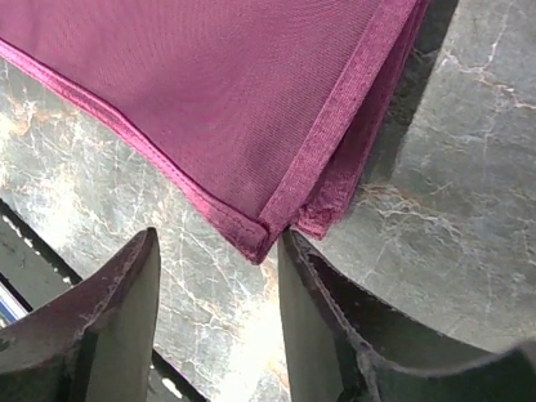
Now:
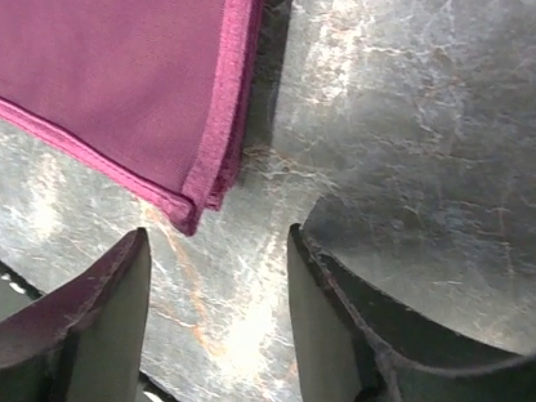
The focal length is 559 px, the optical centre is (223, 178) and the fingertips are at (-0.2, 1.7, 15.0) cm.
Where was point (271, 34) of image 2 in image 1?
[416, 78]
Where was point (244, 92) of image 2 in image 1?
[369, 129]
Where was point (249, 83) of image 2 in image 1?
[380, 121]
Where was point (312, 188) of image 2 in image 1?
[430, 232]
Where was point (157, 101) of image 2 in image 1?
[257, 127]
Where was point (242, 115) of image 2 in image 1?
[367, 151]
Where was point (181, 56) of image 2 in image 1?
[298, 86]
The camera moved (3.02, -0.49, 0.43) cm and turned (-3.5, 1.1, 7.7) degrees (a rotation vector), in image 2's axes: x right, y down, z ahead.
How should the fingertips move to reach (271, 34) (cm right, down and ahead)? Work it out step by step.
Match in image 1: (416, 78)
Lens distortion: small
With the camera's turn undone = (416, 78) rotated by (3.5, -1.1, -7.7) degrees = (389, 19)
Shift in x = 389 - 271 = 118 px
Pixels from centre = 389 - 223 = 166 px
Depth = (focal length · move right - pixels from centre · move ahead) / shift = (559 · 3.02 - 166 · 0.43) / 118 = (1688.18 - 71.38) / 118 = 1616.8 / 118 = 13.7 cm
Right of the camera = (x - centre x) · depth / focal length = (271 - 223) · 13.7 / 559 = 1.2 cm
Down from the camera = (y - centre y) · depth / focal length = (34 - 178) · 13.7 / 559 = -3.5 cm
Offset = (right, down, depth) - fingertips = (1.2, -3.5, 13.7) - (-0.2, 1.7, 15.0) = (1.4, -5.2, -1.3) cm
Would the fingertips close on that exact spot? no
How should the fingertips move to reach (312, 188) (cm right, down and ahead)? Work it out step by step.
Match in image 1: (430, 232)
Lens distortion: small
With the camera's turn undone = (430, 232) rotated by (3.5, -1.1, -7.7) degrees = (420, 170)
Shift in x = 420 - 312 = 108 px
Pixels from centre = 420 - 223 = 197 px
Depth = (focal length · move right - pixels from centre · move ahead) / shift = (559 · 3.02 - 197 · 0.43) / 108 = (1688.18 - 84.71) / 108 = 1603.47 / 108 = 14.8 cm
Right of the camera = (x - centre x) · depth / focal length = (312 - 223) · 14.8 / 559 = 2.4 cm
Down from the camera = (y - centre y) · depth / focal length = (188 - 178) · 14.8 / 559 = 0.3 cm
Offset = (right, down, depth) - fingertips = (2.4, 0.3, 14.8) - (-0.2, 1.7, 15.0) = (2.6, -1.4, -0.2) cm
Would the fingertips close on that exact spot? maybe
